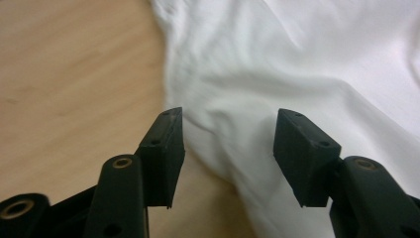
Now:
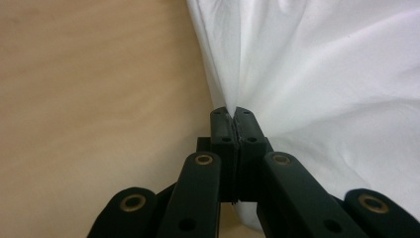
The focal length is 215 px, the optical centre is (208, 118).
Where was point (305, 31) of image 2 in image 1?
[301, 96]
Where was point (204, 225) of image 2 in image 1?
on the gripper
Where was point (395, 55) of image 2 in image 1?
[407, 120]
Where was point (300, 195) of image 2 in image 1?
on the gripper
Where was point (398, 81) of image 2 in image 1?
[412, 156]
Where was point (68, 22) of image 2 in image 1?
[59, 97]
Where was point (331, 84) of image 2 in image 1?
hidden
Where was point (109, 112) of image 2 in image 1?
hidden
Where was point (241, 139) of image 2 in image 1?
on the gripper
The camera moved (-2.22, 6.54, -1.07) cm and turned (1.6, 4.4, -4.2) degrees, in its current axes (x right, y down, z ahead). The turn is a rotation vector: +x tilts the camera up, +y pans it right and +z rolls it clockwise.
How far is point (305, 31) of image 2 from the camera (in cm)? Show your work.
Match in image 1: (301, 96)
Lens distortion: small
Corrected for the turn = (301, 96) rotated by (-1.6, -4.4, 4.2) degrees = (283, 109)
Parallax in y = 109 - 31 = 78 px
Pixels from centre = 109 - 118 = -9 px
Depth = (focal length * move down - pixels from centre * move ahead) / parallax = (215 * 6.54 - (-9) * (-1.07)) / 78 = (1406.1 - 9.63) / 78 = 1396.47 / 78 = 17.9 cm
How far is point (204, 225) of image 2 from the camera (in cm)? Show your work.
Match in image 1: it moves with the camera, so can't triangulate
Estimated depth: about 5.0 cm
